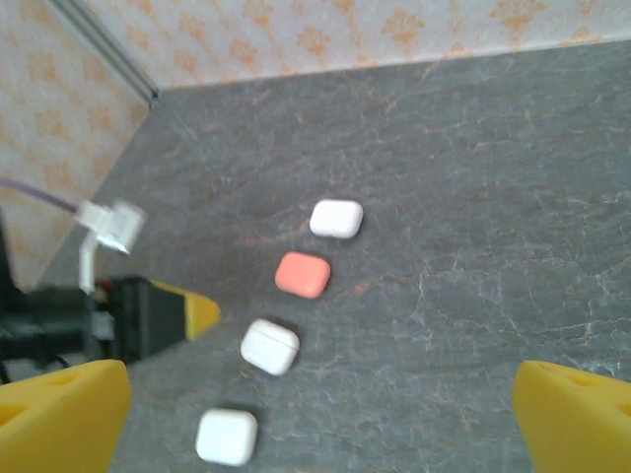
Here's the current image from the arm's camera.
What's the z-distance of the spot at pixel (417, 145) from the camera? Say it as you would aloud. forty-six centimetres
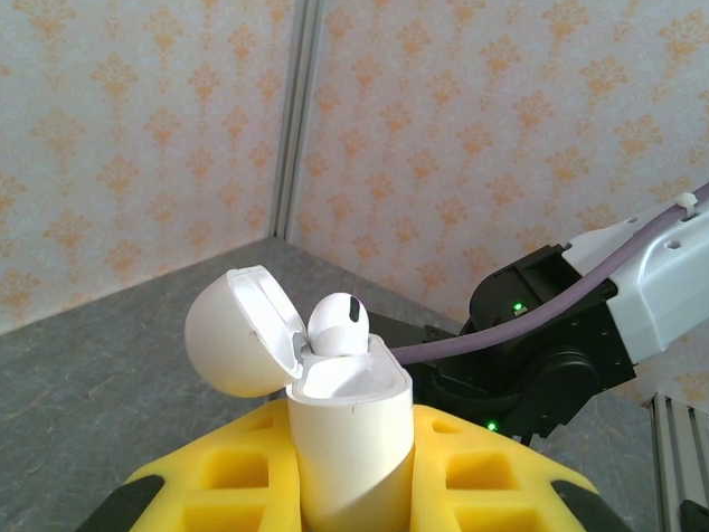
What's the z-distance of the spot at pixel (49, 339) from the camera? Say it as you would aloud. fifty-one centimetres
